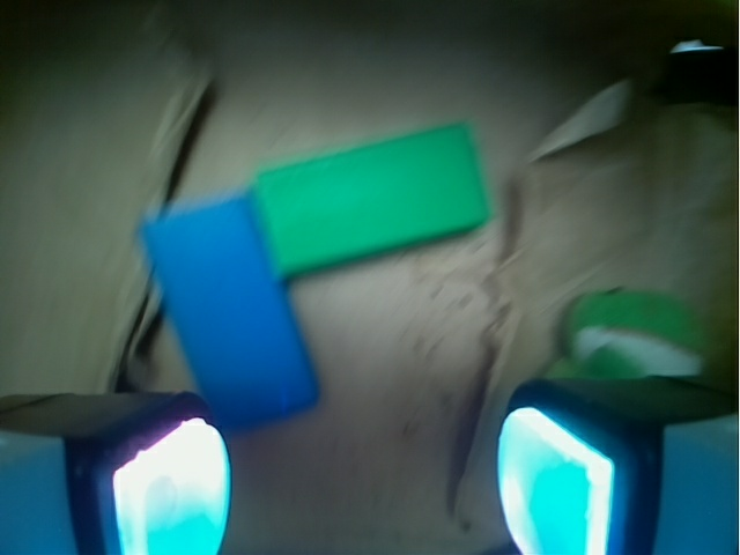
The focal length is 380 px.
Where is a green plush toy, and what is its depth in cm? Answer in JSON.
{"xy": [630, 335], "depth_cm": 8.7}
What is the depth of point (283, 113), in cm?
11.3
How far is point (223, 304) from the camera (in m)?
0.10
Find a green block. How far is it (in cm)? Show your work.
Position in the image: (370, 200)
Edge pixels: (261, 228), (482, 171)
Size in pixels = √((482 − 261)² + (228 − 171)²) = 228 px
True size ≈ 6.0 cm
Depth = focal length × true size / size in pixels = 380 × 6.0 / 228 = 10.0 cm
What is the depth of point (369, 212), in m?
0.10
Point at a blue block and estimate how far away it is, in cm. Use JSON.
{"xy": [229, 310], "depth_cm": 9.5}
